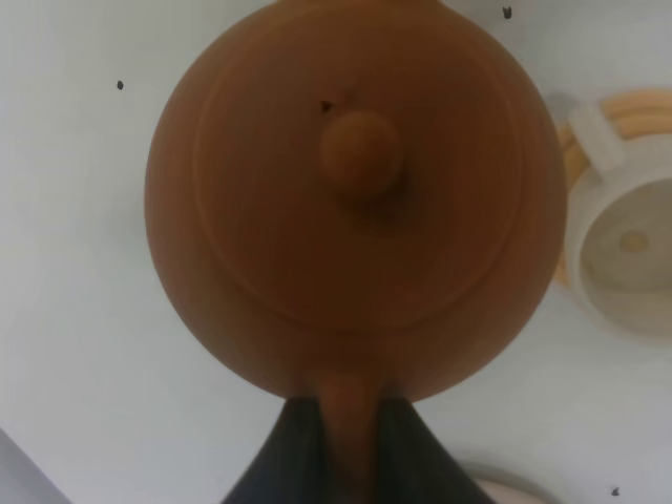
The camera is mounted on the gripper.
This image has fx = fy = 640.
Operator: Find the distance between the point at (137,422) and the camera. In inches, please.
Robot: 11.4
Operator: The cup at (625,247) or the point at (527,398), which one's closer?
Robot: cup at (625,247)
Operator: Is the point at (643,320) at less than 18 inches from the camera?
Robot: Yes
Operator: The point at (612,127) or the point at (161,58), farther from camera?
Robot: point at (161,58)
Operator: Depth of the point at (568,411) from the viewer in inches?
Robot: 9.4
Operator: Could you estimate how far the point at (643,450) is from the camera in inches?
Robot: 9.5
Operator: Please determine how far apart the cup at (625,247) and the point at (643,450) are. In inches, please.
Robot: 3.5
